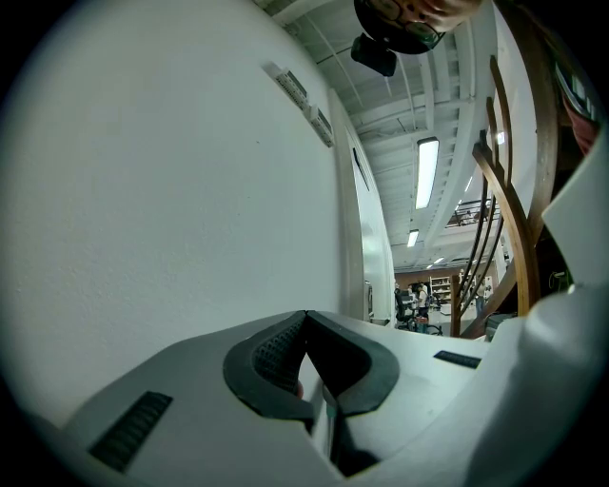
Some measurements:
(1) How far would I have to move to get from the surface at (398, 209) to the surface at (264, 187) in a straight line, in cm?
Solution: About 306.6 cm apart.
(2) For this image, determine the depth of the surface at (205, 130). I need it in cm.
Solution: It's 7.9 cm away.
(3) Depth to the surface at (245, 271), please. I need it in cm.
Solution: The camera is 10.0 cm from the surface at (245, 271).
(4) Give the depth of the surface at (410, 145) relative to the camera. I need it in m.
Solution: Roughly 1.214 m from the viewpoint.
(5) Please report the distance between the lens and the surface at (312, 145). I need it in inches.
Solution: The depth is 9.3 in.
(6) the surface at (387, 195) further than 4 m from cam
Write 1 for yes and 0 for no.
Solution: 0
